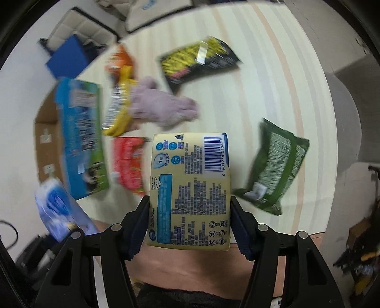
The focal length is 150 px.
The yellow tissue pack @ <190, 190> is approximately 6.0 centimeters in width.
